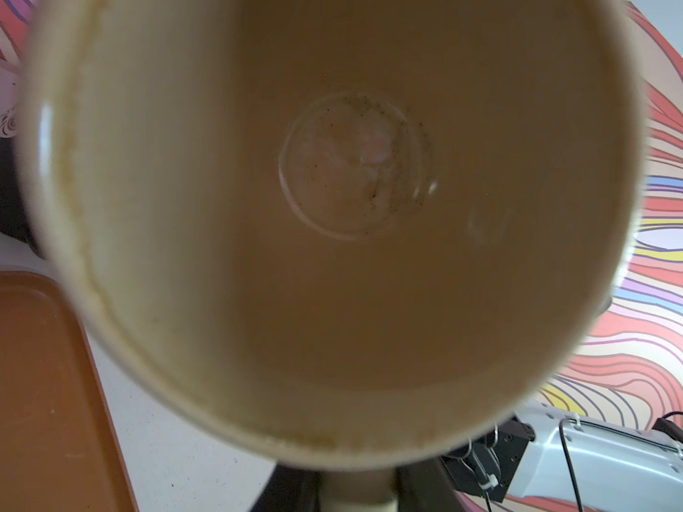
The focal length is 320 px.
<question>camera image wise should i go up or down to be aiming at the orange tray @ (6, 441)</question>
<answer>down</answer>
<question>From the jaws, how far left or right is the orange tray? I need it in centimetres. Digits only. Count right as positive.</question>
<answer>-21.9</answer>
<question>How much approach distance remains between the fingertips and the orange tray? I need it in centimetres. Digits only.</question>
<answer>6.4</answer>
